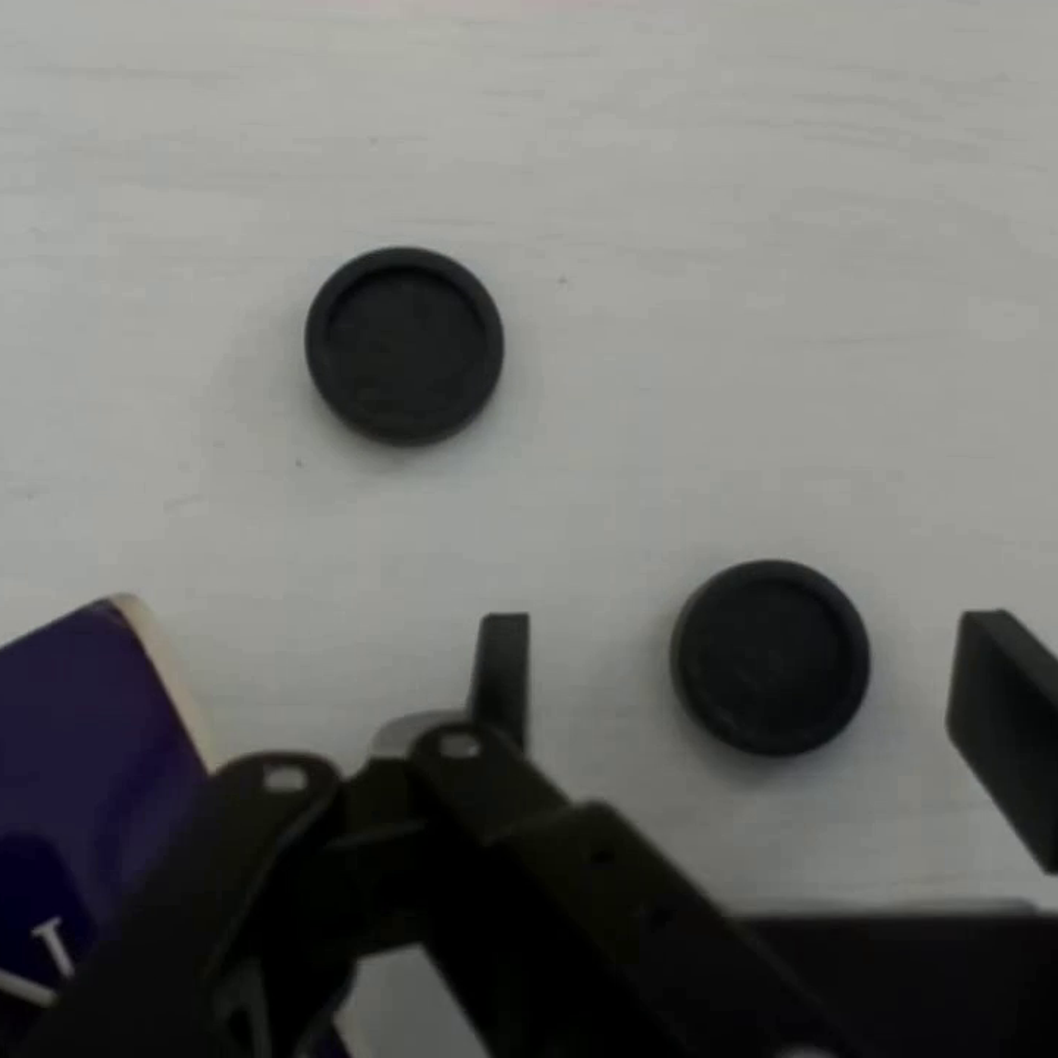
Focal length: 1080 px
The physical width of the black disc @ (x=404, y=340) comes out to 30 millimetres.
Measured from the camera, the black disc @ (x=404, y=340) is 171 millimetres away.
